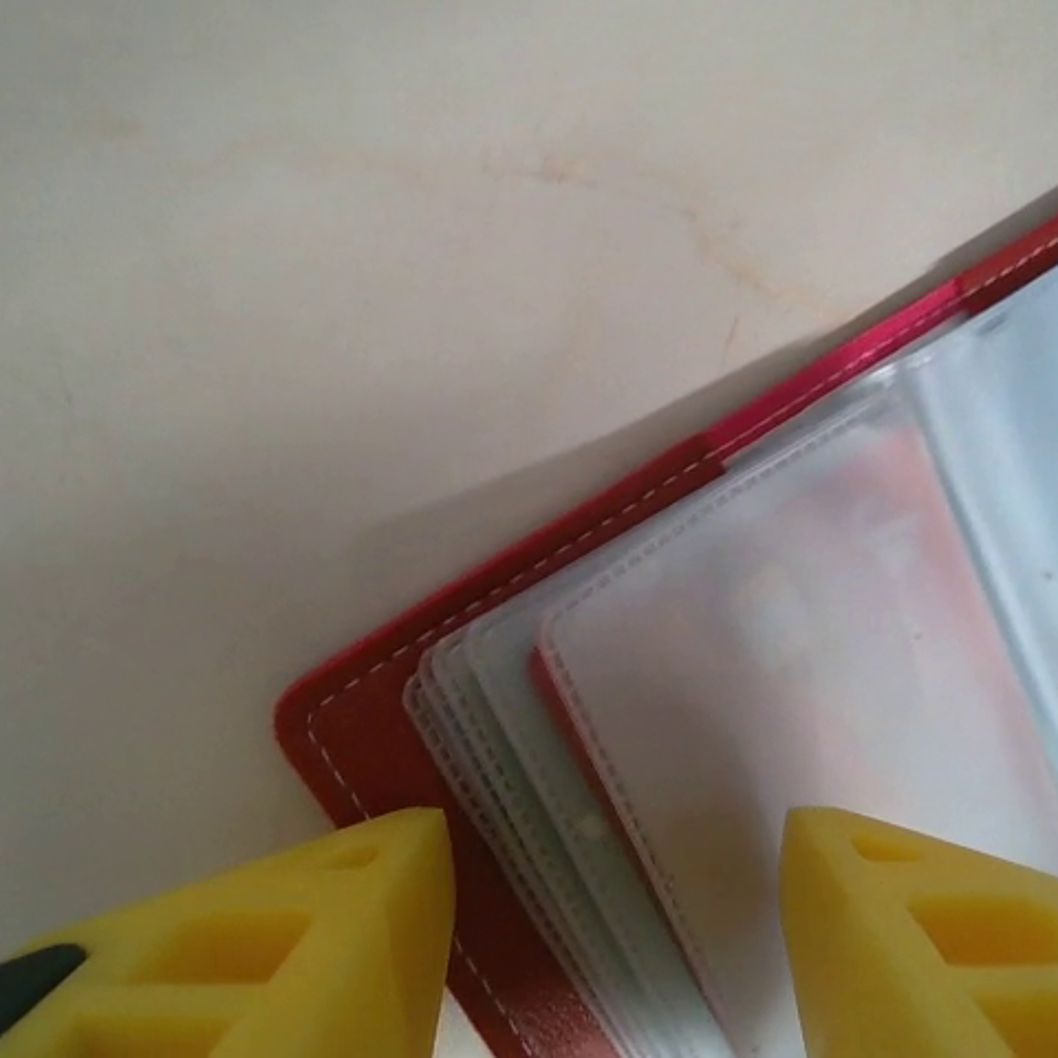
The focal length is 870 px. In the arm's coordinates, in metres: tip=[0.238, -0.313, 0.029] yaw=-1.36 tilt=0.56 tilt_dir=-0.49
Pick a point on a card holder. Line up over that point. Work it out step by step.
Card holder: pixel (371, 739)
Where the gripper would land: (592, 825)
Gap right in the image ≈ -0.024 m
Gap up in the image ≈ 0.012 m
Image right, in the arm's axes = (cos(yaw), sin(yaw)) = (cos(-1.36), sin(-1.36)) = (0.209, -0.978)
Image up, in the arm's axes = (-sin(yaw), cos(yaw)) = (0.978, 0.209)
Move = gap right * image right + gap up * image up = -0.024 * (0.209, -0.978) + 0.012 * (0.978, 0.209) = (0.007, 0.026) m
New position = tip + move = (0.238, -0.313) + (0.007, 0.026) = (0.245, -0.287) m
Length of the move = sqrt(0.007^2 + 0.026^2) = 0.027 m
Already lined up (within 0.02 m)? 0.027 >= 0.02, so no
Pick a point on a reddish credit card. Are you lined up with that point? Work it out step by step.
Reddish credit card: pixel (845, 640)
Where the gripper would land: (592, 825)
Gap right in the image ≈ 0.035 m
Gap up in the image ≈ 0.019 m
Image right, in the arm's axes = (cos(yaw), sin(yaw)) = (cos(-1.36), sin(-1.36)) = (0.209, -0.978)
Image up, in the arm's axes = (-sin(yaw), cos(yaw)) = (0.978, 0.209)
Move = gap right * image right + gap up * image up = 0.035 * (0.209, -0.978) + 0.019 * (0.978, 0.209) = (0.026, -0.030) m
New position = tip + move = (0.238, -0.313) + (0.026, -0.030) = (0.264, -0.343) m
Length of the move = sqrt(0.026^2 + (-0.030)^2) = 0.040 m
Lined up (within 0.02 m)? 0.040 >= 0.02, so no
